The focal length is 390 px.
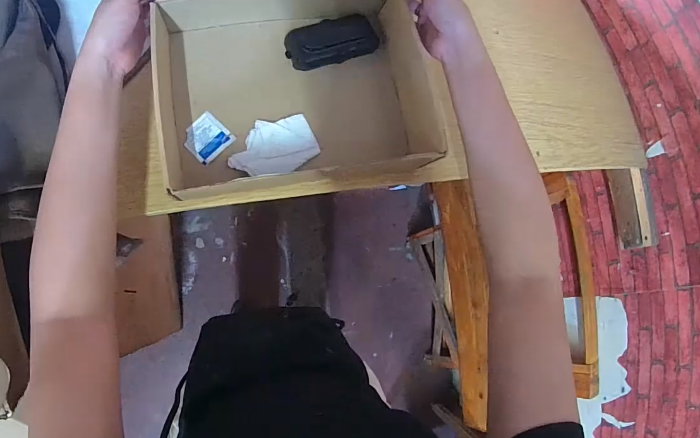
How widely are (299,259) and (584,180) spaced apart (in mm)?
1006

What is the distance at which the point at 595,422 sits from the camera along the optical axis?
0.706 metres

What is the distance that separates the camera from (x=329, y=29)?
415 millimetres

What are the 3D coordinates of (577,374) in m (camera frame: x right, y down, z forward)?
(0.541, 0.330, 0.727)

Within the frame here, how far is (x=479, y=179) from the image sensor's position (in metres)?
0.363

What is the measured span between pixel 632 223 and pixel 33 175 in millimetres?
951

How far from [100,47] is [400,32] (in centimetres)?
31.7

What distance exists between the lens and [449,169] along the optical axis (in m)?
0.459

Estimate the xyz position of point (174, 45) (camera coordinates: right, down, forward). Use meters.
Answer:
(-0.187, -0.201, 0.373)

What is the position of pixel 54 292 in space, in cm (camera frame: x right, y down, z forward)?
(-22.3, 5.4, 22.9)

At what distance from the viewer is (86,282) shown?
0.248 m

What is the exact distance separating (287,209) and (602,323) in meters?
1.124

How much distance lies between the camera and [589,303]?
0.748 meters

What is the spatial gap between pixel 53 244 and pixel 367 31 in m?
0.408

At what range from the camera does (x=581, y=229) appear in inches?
31.04

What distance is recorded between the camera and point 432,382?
1.418 meters

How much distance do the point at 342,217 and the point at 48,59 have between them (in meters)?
1.220

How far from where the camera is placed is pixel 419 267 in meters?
1.460
